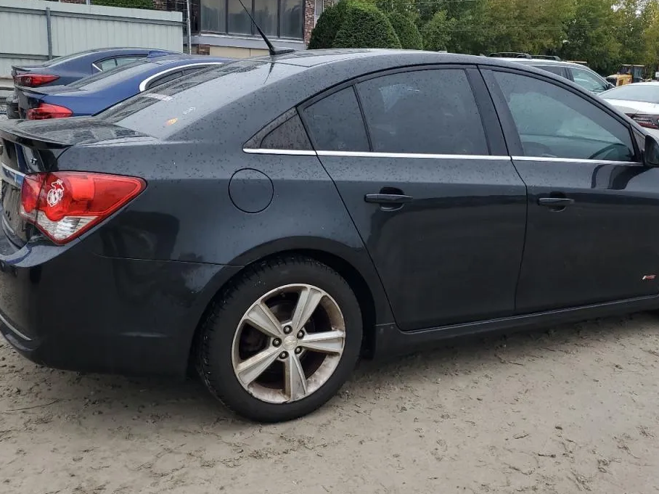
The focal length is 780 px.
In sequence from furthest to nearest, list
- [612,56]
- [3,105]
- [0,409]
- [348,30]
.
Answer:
[612,56] > [348,30] > [3,105] > [0,409]

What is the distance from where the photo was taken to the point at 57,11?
21826 mm

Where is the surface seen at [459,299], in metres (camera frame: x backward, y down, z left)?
(-3.85, 0.26, -0.65)

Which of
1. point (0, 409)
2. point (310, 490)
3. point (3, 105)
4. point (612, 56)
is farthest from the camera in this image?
point (612, 56)

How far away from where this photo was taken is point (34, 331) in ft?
10.3

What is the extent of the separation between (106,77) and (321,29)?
64.0ft

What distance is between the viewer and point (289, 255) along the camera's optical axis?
3375 millimetres

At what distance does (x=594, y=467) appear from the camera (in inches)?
126

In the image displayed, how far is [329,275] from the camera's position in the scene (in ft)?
11.3

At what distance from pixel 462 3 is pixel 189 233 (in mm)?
55027

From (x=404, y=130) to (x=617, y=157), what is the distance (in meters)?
1.46

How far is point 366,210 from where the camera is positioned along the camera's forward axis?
350 cm

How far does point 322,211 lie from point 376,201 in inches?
11.3

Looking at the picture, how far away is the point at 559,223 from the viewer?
4.03m

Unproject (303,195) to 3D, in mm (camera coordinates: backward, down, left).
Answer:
(-3350, -222, 109)

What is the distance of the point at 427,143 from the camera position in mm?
3765

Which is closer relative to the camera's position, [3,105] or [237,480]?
[237,480]

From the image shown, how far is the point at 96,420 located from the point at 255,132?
1468 mm

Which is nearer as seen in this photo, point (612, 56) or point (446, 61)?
point (446, 61)

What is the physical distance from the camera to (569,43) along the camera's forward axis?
69.1m

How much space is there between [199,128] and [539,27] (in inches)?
2571

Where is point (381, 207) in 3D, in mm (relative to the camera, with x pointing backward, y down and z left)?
(-3540, -182, -238)
